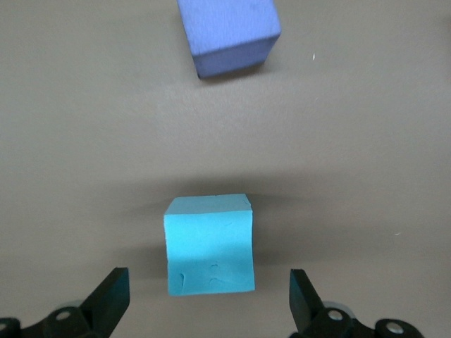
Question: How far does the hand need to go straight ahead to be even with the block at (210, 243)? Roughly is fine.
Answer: 2 cm.

